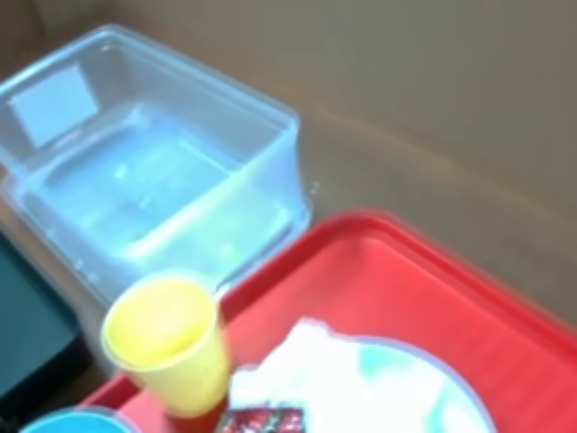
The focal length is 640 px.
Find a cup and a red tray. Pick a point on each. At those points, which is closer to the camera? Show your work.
Cup: at (188, 325), depth ≈ 45.3 cm
Red tray: at (367, 278), depth ≈ 52.3 cm
Depths: 45.3 < 52.3
Closer: cup
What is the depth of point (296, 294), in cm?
52.3
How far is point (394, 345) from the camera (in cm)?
45.2
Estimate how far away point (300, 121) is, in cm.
69.4
